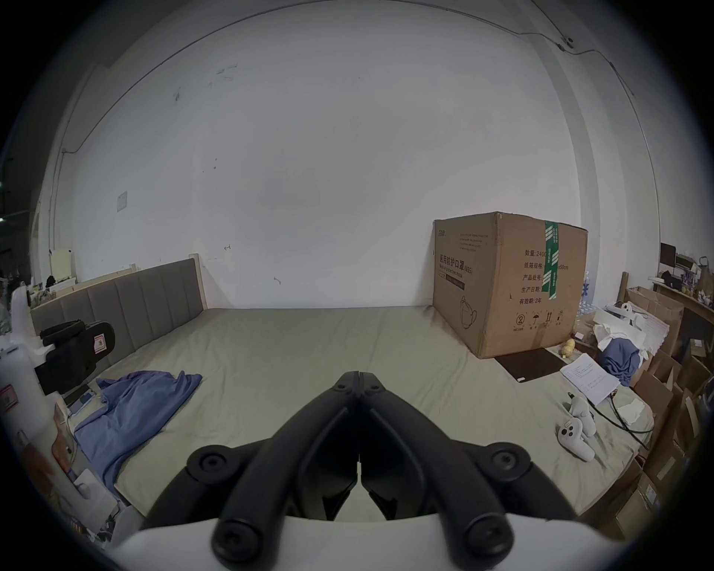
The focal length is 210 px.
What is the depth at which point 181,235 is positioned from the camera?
114.2 centimetres

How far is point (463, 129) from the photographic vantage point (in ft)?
3.140

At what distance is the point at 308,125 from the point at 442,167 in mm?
822

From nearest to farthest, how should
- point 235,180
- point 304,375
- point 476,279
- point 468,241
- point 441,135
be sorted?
1. point 304,375
2. point 476,279
3. point 468,241
4. point 441,135
5. point 235,180

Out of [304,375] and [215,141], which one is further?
[215,141]

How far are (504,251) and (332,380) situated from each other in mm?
651

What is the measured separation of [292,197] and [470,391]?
1.214m

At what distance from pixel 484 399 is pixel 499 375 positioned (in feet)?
0.442

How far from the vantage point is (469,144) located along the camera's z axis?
38.68 inches

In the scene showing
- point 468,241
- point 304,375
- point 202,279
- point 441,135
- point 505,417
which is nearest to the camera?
point 505,417

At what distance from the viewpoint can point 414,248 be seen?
1162mm

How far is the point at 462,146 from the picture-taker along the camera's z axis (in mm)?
990

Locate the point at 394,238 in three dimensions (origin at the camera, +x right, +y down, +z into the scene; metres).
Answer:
(0.209, -0.266, 1.150)

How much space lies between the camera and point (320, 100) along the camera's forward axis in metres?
0.946

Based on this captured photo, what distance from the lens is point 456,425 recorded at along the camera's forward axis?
381 mm

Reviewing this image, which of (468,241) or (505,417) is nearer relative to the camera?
(505,417)

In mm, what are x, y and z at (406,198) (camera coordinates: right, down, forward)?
(276, -486, 1093)

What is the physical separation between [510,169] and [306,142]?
128.9cm

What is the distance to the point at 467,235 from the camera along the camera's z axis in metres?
0.737

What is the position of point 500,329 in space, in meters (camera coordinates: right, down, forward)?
(0.491, 0.148, 0.605)

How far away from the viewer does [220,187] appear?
1.076 meters

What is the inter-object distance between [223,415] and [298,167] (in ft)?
3.928

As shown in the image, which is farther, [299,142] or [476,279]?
[299,142]
